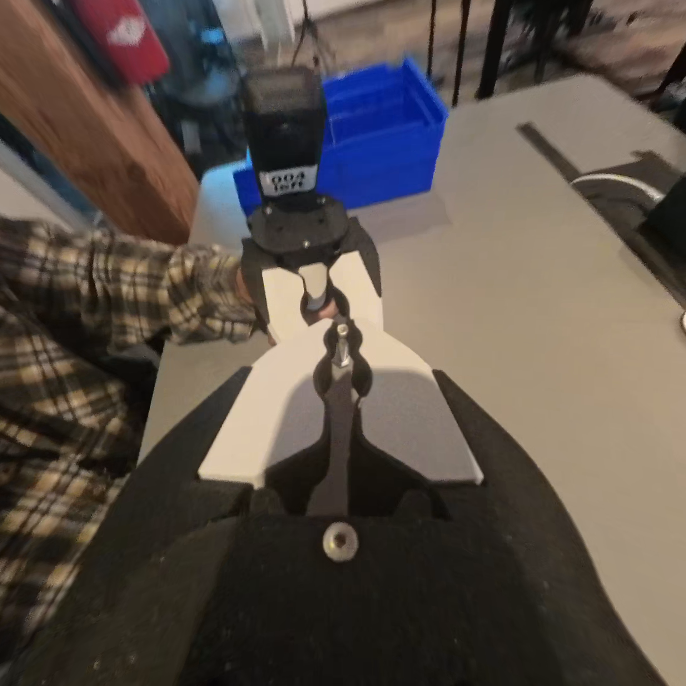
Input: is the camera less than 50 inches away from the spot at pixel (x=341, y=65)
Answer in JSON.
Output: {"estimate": false}
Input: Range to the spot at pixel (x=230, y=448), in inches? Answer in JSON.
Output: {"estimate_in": 2.7}
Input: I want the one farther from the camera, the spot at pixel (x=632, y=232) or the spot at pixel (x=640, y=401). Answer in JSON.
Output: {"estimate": "spot at pixel (x=632, y=232)"}
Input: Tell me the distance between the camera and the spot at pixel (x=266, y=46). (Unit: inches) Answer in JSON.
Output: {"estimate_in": 131.4}
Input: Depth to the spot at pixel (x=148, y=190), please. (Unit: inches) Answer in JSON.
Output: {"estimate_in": 24.6}
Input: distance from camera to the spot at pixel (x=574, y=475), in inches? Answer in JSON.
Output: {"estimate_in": 9.3}
